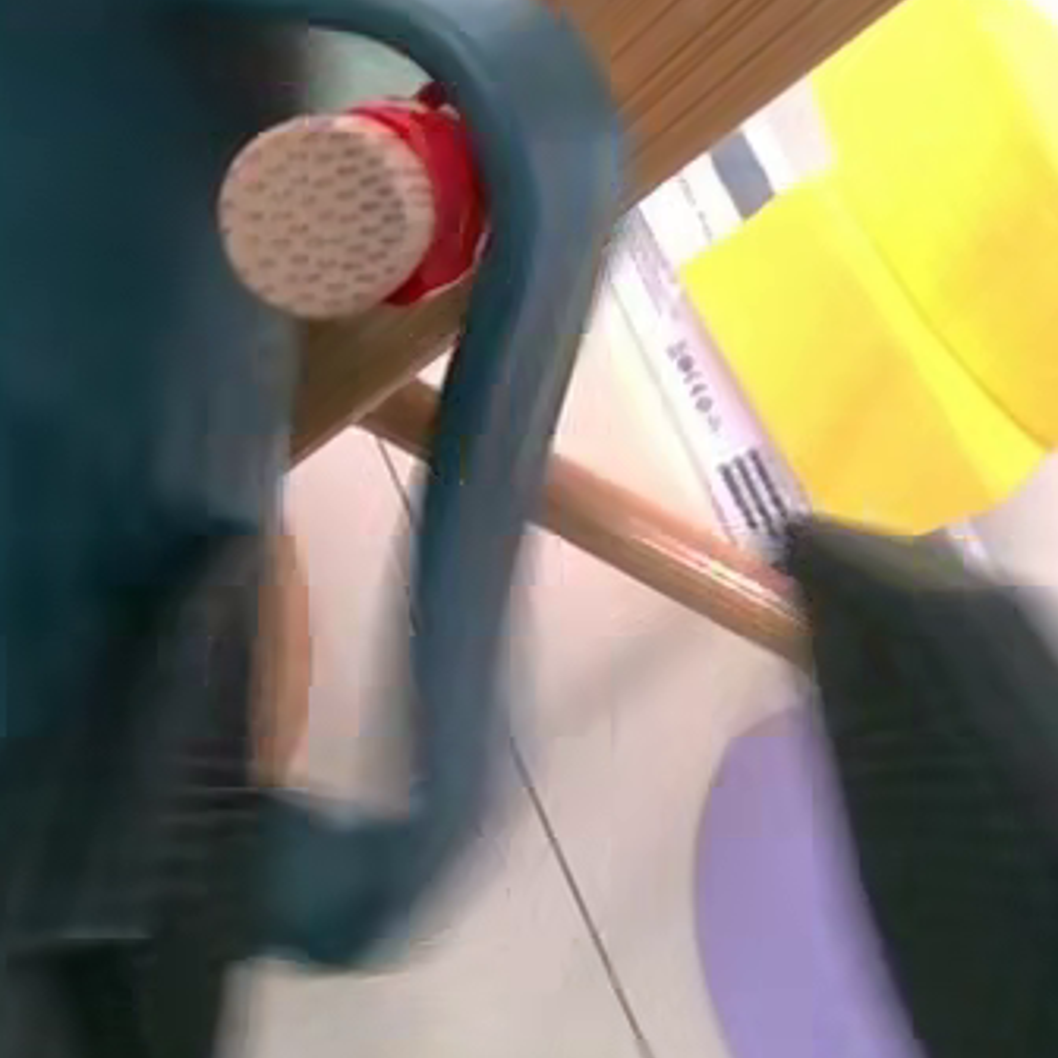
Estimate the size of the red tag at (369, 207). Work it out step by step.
True span ≈ 1.7 cm
Opposite edges: (223, 242), (481, 181)
Apparent span = √((481 - 223)² + (242 - 181)²) = 265 px
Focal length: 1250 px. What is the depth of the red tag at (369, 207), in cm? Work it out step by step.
Distance = focal length × true span / apparent span = 1250 × 1.7 / 265 = 8.0 cm
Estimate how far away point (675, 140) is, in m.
0.114
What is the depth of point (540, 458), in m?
0.088
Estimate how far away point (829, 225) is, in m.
0.330
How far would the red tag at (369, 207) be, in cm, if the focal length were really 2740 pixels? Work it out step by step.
Distance = focal length × true span / apparent span = 2740 × 1.7 / 265 = 17.6 cm
